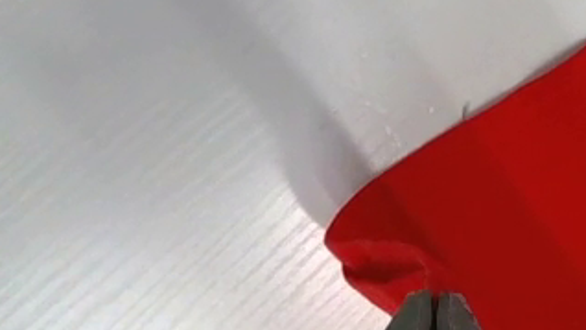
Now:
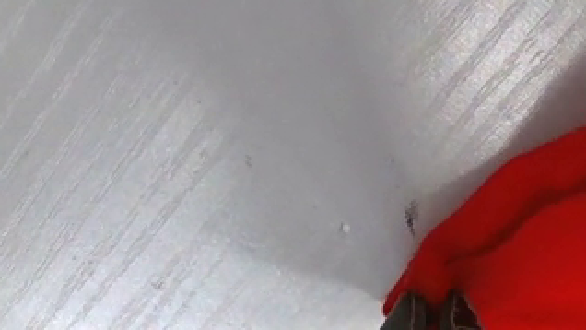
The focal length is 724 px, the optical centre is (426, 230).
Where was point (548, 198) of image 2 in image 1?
[542, 104]
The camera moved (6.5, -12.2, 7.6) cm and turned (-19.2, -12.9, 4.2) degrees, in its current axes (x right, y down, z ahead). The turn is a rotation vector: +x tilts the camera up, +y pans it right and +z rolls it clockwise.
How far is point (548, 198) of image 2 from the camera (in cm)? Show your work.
In image 1: (542, 104)
Lens distortion: small
With the camera's turn undone = (542, 104) rotated by (19.2, 12.9, -4.2) degrees = (727, -210)
Shift in y = -210 - 198 = -408 px
Pixels from centre = -210 - 230 = -440 px
Depth = (focal length × move down - pixels from centre × move ahead) / shift = (724 × (-12.2) - (-440) × 7.6) / (-408) = (-8832.8 - (-3344)) / (-408) = -5488.8 / (-408) = 13.5 cm
